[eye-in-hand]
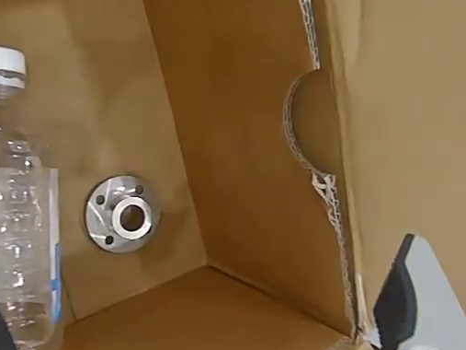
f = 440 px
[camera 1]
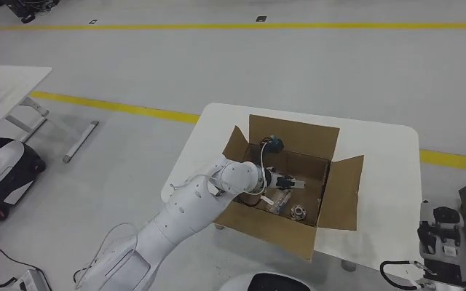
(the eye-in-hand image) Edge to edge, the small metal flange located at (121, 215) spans 5 cm.
